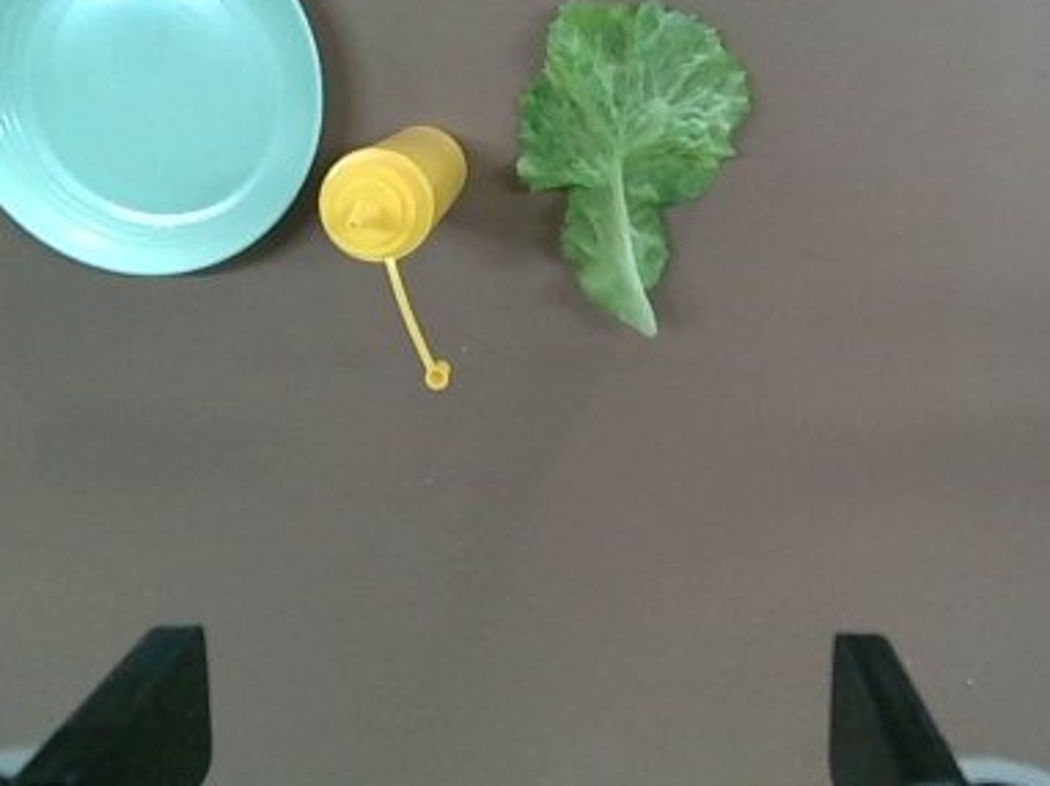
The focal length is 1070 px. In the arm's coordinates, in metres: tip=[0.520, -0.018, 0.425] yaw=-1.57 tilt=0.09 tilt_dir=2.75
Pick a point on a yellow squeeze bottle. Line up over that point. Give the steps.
Yellow squeeze bottle: at (388, 191)
Going straight down, the gripper lands at: (597, 235)
Gap right in the picture ≈ -0.080 m
Gap up in the picture ≈ 0.041 m
Picture right, in the arm's axes = (cos(yaw), sin(yaw)) = (cos(-1.57), sin(-1.57)) = (0.001, -1.000)
Picture up, in the arm's axes = (-sin(yaw), cos(yaw)) = (1.000, 0.001)
Move = gap right * picture right + gap up * picture up = -0.080 * (0.001, -1.000) + 0.041 * (1.000, 0.001) = (0.041, 0.080) m
Target = tip + move = (0.520, -0.018) + (0.041, 0.080) = (0.561, 0.062) m
Distance to move = sqrt(0.041^2 + 0.080^2) = 0.090 m
Lined up already (within 0.02 m)? 0.090 >= 0.02, so no
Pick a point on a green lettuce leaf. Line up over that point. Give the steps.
Green lettuce leaf: at (633, 108)
Going straight down, the gripper lands at: (597, 235)
Gap right in the picture ≈ 0.019 m
Gap up in the picture ≈ 0.066 m
Picture right, in the arm's axes = (cos(yaw), sin(yaw)) = (cos(-1.57), sin(-1.57)) = (0.001, -1.000)
Picture up, in the arm's axes = (-sin(yaw), cos(yaw)) = (1.000, 0.001)
Move = gap right * picture right + gap up * picture up = 0.019 * (0.001, -1.000) + 0.066 * (1.000, 0.001) = (0.066, -0.019) m
Target = tip + move = (0.520, -0.018) + (0.066, -0.019) = (0.586, -0.037) m
Distance to move = sqrt(0.066^2 + (-0.019)^2) = 0.069 m
Lined up already (within 0.02 m)? 0.069 >= 0.02, so no
